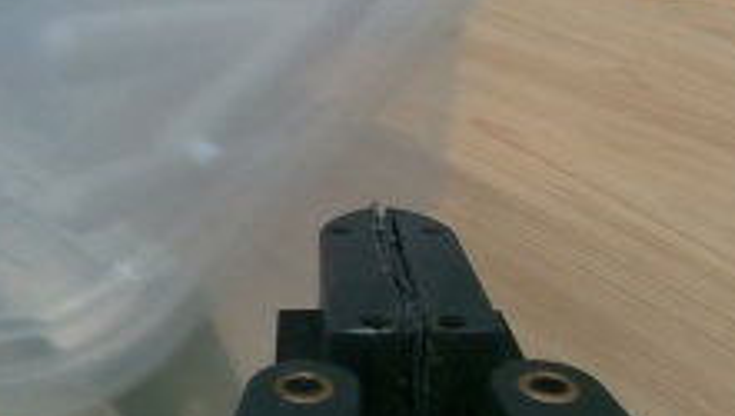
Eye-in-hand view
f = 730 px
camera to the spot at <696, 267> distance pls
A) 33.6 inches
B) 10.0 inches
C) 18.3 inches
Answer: B) 10.0 inches
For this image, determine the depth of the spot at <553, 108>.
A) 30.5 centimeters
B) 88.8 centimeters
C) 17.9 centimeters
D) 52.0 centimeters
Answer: A) 30.5 centimeters
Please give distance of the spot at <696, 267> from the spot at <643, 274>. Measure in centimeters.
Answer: 1.8 centimeters
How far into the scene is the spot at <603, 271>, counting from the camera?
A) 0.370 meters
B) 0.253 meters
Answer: B) 0.253 meters
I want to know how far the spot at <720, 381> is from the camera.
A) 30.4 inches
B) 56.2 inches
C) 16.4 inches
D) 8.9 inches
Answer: D) 8.9 inches
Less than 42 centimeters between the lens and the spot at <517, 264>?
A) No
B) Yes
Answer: B) Yes
